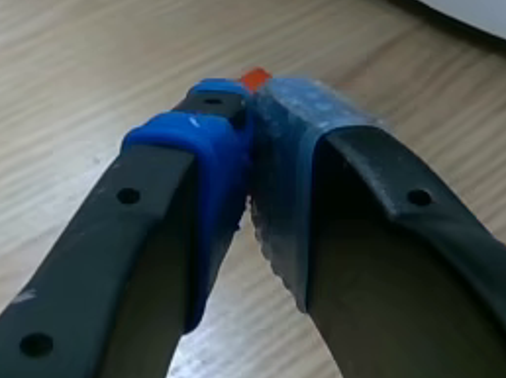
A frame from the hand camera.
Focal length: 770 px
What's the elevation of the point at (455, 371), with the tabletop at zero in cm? 9.8 cm
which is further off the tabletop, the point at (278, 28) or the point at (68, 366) the point at (68, 366)
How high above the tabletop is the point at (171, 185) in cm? 9.6 cm
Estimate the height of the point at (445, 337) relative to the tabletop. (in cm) 9.9 cm
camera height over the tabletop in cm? 17.1 cm
